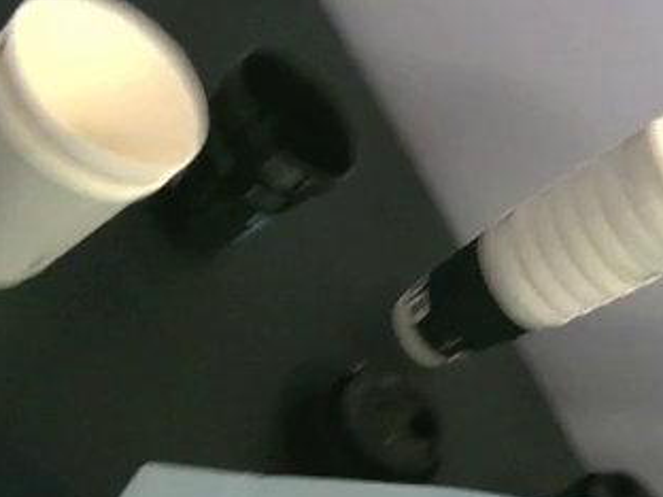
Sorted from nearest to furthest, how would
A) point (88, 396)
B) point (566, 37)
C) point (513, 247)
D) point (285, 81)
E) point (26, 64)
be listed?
point (26, 64), point (88, 396), point (285, 81), point (513, 247), point (566, 37)

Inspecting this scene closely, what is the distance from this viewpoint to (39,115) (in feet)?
1.042

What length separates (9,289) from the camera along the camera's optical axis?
414mm

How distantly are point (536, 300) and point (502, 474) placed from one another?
0.159m

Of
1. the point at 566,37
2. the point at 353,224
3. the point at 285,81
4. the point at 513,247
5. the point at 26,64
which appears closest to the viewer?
the point at 26,64

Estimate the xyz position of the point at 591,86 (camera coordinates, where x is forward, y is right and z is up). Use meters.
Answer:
(0.722, 0.220, 0.136)

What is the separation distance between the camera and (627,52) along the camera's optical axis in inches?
27.62

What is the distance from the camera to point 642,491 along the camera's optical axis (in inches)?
23.51

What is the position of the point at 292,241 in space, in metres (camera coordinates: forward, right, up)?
(0.588, -0.027, 0.004)

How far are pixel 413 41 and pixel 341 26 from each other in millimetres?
83

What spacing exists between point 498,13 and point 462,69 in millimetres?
57

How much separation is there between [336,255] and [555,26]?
293 mm

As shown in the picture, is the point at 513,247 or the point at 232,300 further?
the point at 513,247

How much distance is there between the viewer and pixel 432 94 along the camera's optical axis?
0.807m

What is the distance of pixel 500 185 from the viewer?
0.784 meters

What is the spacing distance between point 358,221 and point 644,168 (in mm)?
232

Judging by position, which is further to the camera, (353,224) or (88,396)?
(353,224)

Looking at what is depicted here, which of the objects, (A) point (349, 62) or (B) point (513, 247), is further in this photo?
(A) point (349, 62)

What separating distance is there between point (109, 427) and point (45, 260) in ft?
0.293

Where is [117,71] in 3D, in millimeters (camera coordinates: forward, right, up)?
(380, -95, 78)

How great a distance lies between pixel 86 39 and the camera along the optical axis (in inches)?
14.50

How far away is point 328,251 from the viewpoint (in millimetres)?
611

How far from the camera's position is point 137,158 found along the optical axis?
1.212 feet
